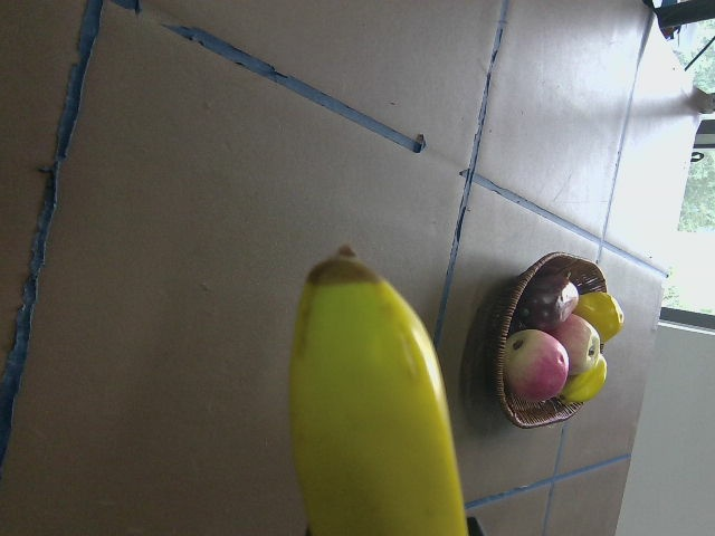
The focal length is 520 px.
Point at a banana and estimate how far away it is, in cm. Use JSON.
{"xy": [373, 447], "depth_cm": 12.3}
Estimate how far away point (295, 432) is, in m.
0.132
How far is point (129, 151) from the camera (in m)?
0.322
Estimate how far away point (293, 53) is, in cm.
39.5
